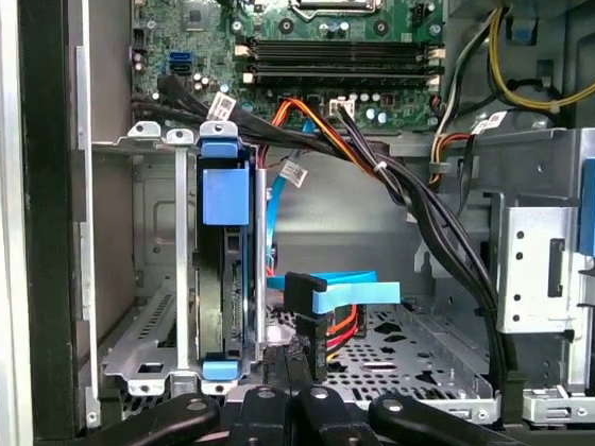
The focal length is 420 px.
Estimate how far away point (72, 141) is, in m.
0.181
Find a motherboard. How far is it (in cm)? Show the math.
Position in the image: (330, 24)
Edges: (133, 36), (441, 36)
Apparent size = 441 - 133 = 308 px
Physical size ~ 24.1 cm
Depth = focal length * physical size / apparent size = 420 * 24.1 / 308 = 32.9 cm
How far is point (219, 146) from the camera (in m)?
0.189
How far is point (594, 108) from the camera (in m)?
0.311
